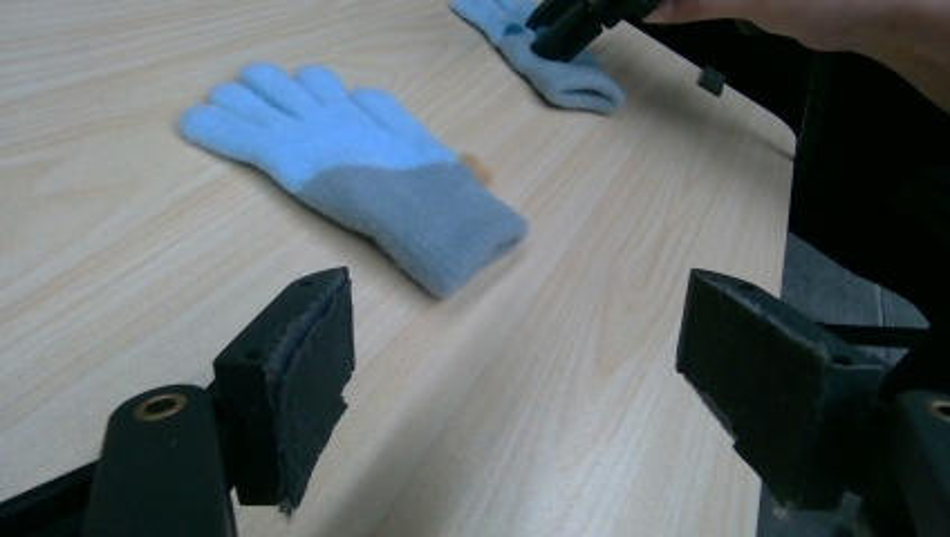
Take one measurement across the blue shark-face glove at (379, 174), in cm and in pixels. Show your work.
Physical size ≈ 13.1 cm
Edges: (234, 83), (503, 252)
Apparent size = sqrt((503 - 234)^2 + (252 - 83)^2) = 318 px
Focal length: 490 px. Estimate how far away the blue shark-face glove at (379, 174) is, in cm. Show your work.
Depth = focal length * physical size / apparent size = 490 * 13.1 / 318 = 20.2 cm
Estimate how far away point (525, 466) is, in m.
0.147
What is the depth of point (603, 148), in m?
0.280
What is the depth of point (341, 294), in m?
0.092
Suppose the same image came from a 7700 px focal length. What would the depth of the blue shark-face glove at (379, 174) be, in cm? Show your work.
Depth = focal length * physical size / apparent size = 7700 * 13.1 / 318 = 317.2 cm
